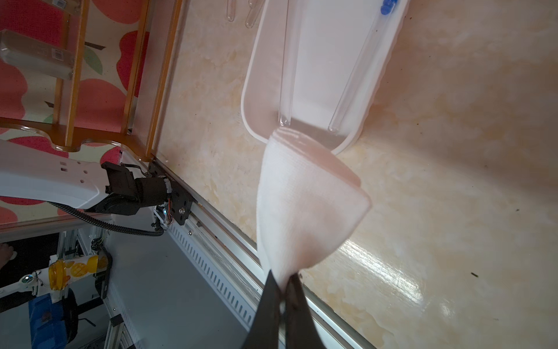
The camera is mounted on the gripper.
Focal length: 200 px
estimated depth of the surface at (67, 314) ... 1425 millimeters
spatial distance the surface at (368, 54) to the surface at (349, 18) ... 56 millimeters
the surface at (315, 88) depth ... 276 millimeters
